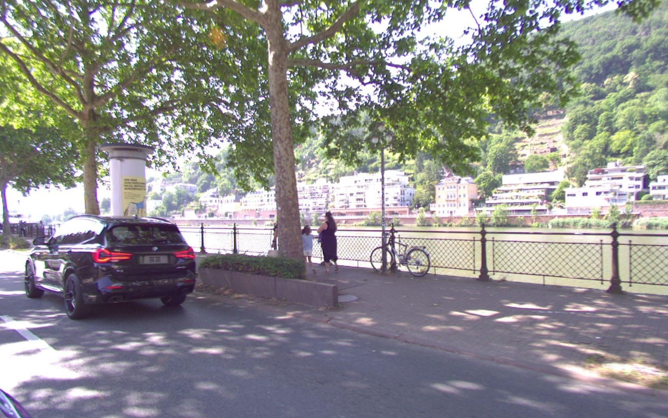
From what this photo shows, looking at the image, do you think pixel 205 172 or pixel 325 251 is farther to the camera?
pixel 205 172

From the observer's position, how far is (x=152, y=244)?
5.70m

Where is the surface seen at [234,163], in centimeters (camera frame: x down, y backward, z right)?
(-211, -1874, -473)

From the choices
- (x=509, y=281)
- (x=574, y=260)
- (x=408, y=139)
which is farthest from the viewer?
(x=408, y=139)

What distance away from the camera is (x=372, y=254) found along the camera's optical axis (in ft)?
35.4

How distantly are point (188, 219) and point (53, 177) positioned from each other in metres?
50.1

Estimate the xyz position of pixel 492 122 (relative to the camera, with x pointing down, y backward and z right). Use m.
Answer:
(-2.37, -11.32, 4.49)

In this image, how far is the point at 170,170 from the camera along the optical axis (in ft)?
73.6

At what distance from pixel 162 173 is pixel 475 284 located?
20.1 metres

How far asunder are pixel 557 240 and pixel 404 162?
5.87m

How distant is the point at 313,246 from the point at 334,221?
0.91 m

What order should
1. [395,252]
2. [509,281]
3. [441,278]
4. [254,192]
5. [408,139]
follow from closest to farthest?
[509,281]
[441,278]
[395,252]
[408,139]
[254,192]

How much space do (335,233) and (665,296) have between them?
6.97 meters

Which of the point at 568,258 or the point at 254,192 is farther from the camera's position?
the point at 254,192

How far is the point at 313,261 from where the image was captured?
34.7 feet

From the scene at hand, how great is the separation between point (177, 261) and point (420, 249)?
6087mm

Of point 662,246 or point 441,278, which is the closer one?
point 662,246

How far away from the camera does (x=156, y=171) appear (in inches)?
891

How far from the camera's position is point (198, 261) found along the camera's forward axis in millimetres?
5981

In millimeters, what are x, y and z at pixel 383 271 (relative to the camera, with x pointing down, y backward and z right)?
(1611, -10515, 1319)

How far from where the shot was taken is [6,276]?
37.5 feet

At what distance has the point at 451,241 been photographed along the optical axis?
975 centimetres

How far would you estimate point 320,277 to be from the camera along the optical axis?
10.1m
